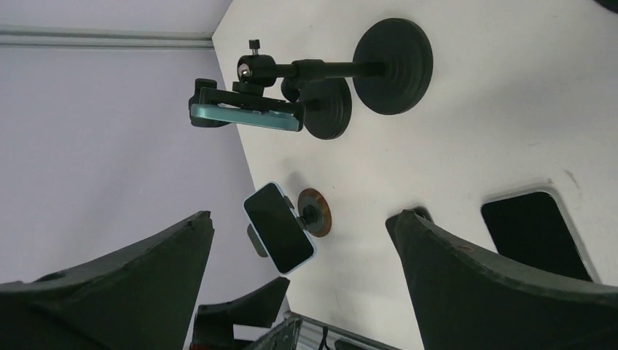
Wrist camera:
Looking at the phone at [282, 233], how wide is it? Close to 0.076 metres.
